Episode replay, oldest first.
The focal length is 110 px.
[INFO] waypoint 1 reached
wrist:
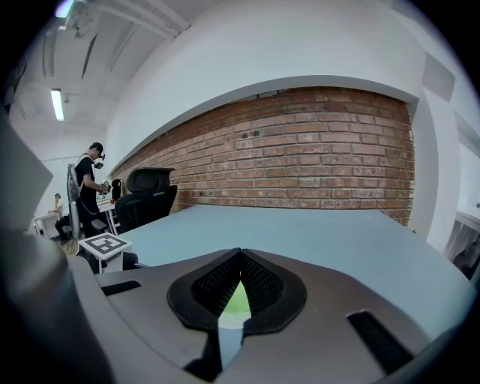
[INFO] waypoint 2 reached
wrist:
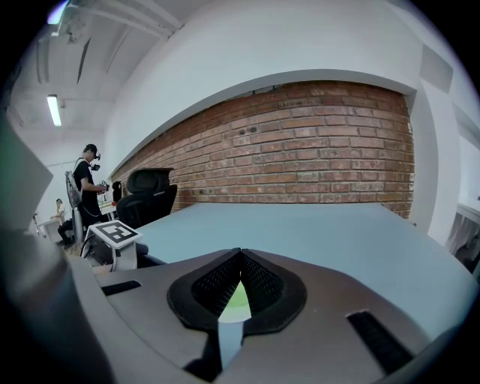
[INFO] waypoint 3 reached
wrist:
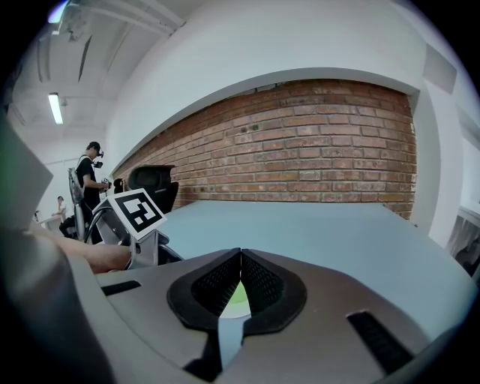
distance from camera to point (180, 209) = 0.68 m
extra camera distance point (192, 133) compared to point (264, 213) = 0.26 m
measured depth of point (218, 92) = 0.49 m
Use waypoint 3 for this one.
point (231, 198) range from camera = 0.74 m
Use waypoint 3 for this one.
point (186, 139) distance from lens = 0.80 m
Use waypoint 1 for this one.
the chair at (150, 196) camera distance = 0.57 m
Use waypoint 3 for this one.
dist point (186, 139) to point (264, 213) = 0.81 m
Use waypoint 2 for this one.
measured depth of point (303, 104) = 0.46 m
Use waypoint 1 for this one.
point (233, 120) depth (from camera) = 0.63 m
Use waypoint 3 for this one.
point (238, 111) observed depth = 0.60 m
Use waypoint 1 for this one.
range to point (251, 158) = 0.63 m
